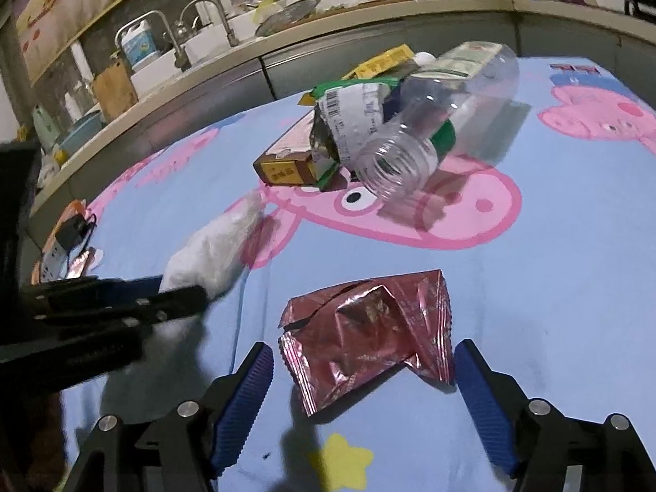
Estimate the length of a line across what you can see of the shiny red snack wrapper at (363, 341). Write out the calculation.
True span ≈ 7.5 cm
Edges: (283, 360), (451, 321)
Span in pixels = √((451 - 283)² + (360 - 321)²) = 172 px
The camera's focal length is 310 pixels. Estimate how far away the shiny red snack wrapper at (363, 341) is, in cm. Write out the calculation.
Distance = focal length · true span / span in pixels = 310 · 7.5 / 172 = 13.5 cm
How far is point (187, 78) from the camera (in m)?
0.560
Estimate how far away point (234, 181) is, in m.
0.270
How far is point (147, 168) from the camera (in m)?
0.467
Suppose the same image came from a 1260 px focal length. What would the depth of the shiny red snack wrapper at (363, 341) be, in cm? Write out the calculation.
Distance = focal length · true span / span in pixels = 1260 · 7.5 / 172 = 54.9 cm
